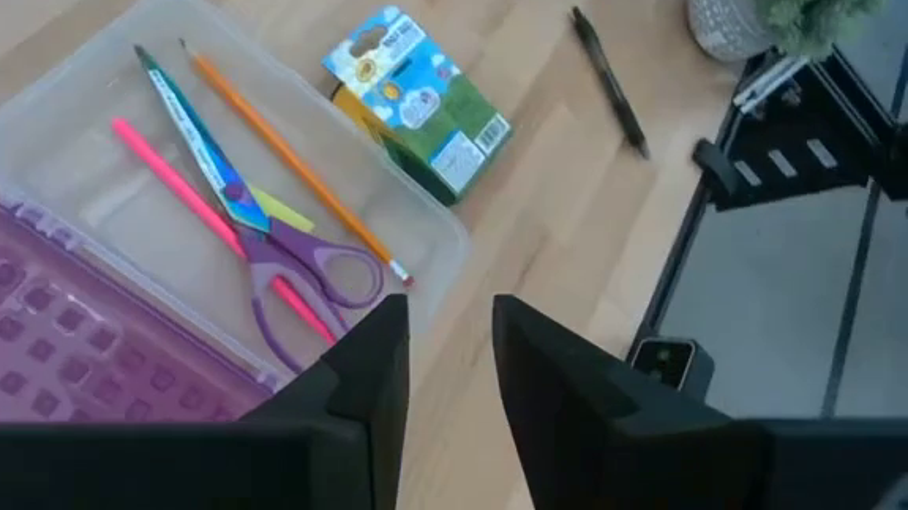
the pink pencil @ (182, 187) approach-axis distance ahead of gripper: 16 centimetres
L/R offset from the gripper to the pink pencil @ (182, 187): left 13 centimetres
viewer distance to the orange pencil @ (292, 163): 29 centimetres
the orange pencil @ (292, 163) horizontal side vs hand: left
